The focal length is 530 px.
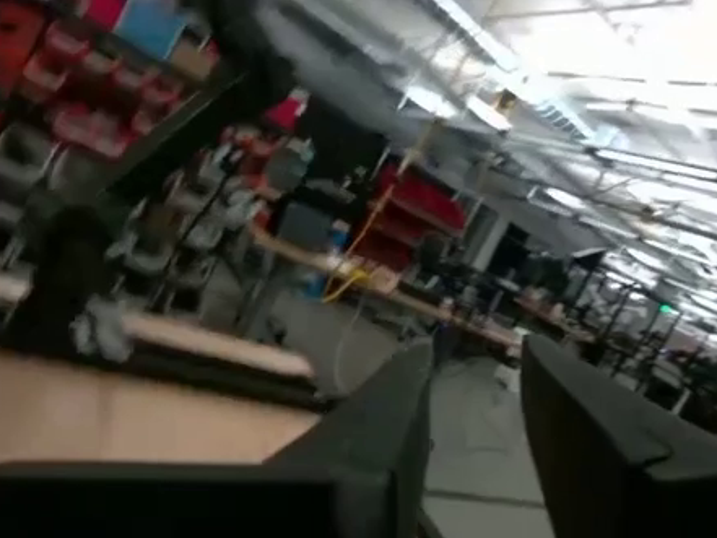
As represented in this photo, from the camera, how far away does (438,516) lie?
2.265 m

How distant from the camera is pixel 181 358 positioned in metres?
0.670

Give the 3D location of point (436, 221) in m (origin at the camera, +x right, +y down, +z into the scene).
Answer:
(0.704, -0.419, 4.634)

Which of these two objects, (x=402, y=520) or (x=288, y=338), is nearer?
(x=402, y=520)

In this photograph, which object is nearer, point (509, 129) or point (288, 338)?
point (288, 338)

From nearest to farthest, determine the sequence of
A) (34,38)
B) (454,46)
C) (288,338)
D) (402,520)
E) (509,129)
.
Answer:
(402,520) < (34,38) < (288,338) < (454,46) < (509,129)

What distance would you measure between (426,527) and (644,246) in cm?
512.3

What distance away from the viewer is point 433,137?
196.53 inches

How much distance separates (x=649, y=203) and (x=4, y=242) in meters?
4.884

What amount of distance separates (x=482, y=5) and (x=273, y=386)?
4.240 meters

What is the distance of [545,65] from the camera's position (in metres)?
4.479

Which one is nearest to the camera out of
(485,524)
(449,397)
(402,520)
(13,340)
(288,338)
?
(402,520)

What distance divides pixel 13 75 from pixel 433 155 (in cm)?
359.3

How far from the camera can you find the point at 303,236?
2.354 metres

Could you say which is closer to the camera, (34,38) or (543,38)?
(34,38)

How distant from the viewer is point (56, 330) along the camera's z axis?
569 mm

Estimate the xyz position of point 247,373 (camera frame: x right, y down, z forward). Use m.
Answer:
(-0.143, 0.137, 0.715)

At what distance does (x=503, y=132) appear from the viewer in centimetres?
497.4

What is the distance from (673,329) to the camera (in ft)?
14.978

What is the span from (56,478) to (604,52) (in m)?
4.601

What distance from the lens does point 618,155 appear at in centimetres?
458.4

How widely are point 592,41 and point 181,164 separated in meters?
4.122

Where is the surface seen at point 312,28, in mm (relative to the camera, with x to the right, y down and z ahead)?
(-382, -2080, 4584)
